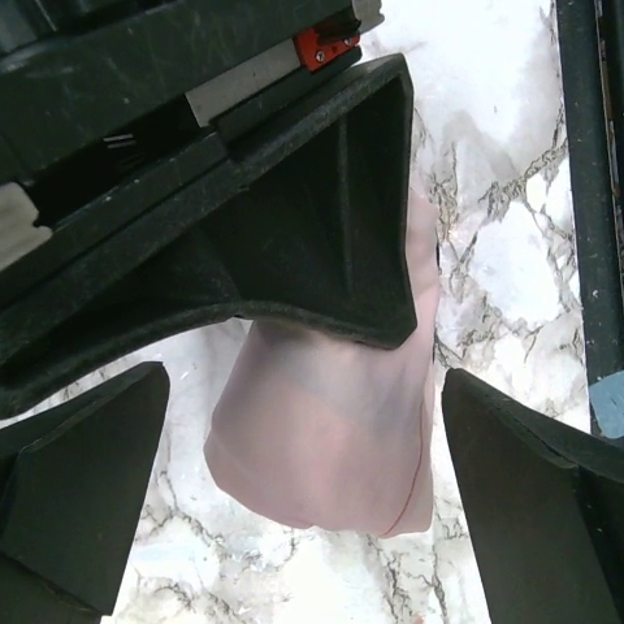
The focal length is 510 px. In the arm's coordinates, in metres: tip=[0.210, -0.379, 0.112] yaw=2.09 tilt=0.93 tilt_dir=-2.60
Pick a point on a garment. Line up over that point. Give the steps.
Garment: at (319, 442)
Where the gripper would land: (296, 382)
Gap right in the picture ≈ 0.008 m
Gap up in the picture ≈ -0.015 m
Picture right, in the arm's axes = (cos(yaw), sin(yaw)) = (cos(2.09), sin(2.09)) = (-0.496, 0.868)
Picture up, in the arm's axes = (-sin(yaw), cos(yaw)) = (-0.868, -0.496)
Move = gap right × picture right + gap up × picture up = 0.008 × (-0.496, 0.868) + (-0.015) × (-0.868, -0.496) = (0.009, 0.014) m
Target = tip + move = (0.210, -0.379) + (0.009, 0.014) = (0.219, -0.365) m
Distance to move = √(0.009² + 0.014²) = 0.017 m
Already lined up (within 0.02 m)? 0.017 < 0.02, so yes
